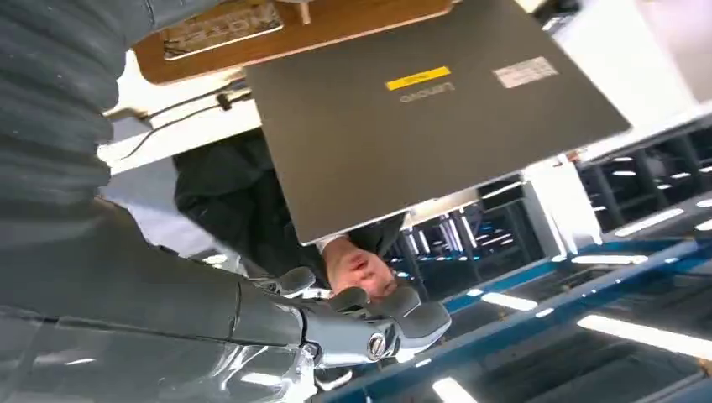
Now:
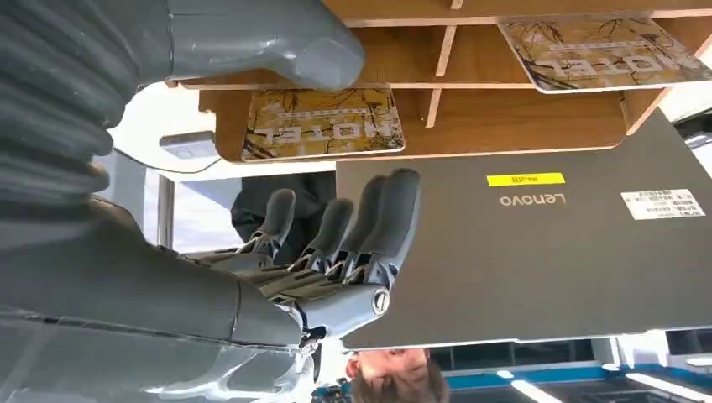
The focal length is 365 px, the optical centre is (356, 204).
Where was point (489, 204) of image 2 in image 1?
[391, 104]
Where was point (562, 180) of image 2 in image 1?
[447, 72]
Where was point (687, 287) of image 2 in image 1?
[549, 128]
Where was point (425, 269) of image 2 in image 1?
[351, 168]
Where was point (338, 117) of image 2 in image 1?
[230, 18]
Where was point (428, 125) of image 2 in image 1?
[305, 22]
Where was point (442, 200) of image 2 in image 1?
[353, 111]
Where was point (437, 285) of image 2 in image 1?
[364, 176]
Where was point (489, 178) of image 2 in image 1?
[388, 84]
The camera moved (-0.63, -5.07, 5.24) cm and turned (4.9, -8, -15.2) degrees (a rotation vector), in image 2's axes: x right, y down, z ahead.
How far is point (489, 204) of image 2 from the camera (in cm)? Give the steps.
Match in image 1: (391, 104)
Lens distortion: small
Without the rotation = (391, 104) rotated by (-4.9, 8, 15.2) degrees = (463, 154)
Parallax in y = 154 - 204 = -50 px
Pixels from centre = 154 - 204 = -50 px
Depth = (focal length * move down - pixels from centre * move ahead) / parallax = (365 * (-5.07) - (-50) * 5.24) / (-50) = (-1850.55 - (-262)) / (-50) = -1588.55 / (-50) = 31.8 cm
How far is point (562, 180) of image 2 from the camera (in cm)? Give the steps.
Match in image 1: (447, 72)
Lens distortion: small
Without the rotation = (447, 72) rotated by (-4.9, 8, 15.2) degrees = (529, 136)
Parallax in y = 136 - 180 = -44 px
Pixels from centre = 136 - 204 = -68 px
Depth = (focal length * move down - pixels from centre * move ahead) / parallax = (365 * (-5.07) - (-68) * 5.24) / (-44) = (-1850.55 - (-356.32)) / (-44) = -1494.23 / (-44) = 34.0 cm
